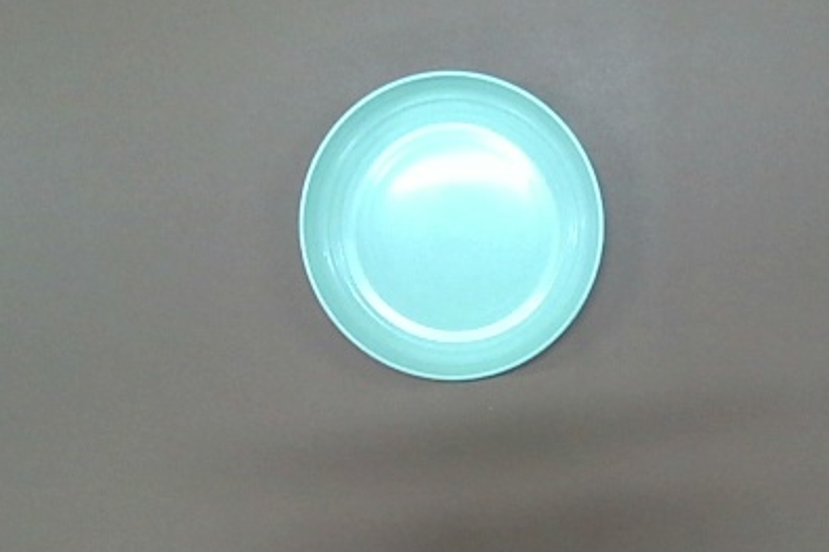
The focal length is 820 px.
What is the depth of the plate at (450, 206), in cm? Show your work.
Real size ≈ 19.5 cm
Edge pixels: (452, 72), (452, 378)
Size in pixels = 378 − 72 = 306 px
Depth = focal length × real size / size in pixels = 820 × 19.5 / 306 = 52.3 cm
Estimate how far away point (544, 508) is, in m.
0.57
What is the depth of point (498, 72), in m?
0.53
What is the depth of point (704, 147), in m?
0.54
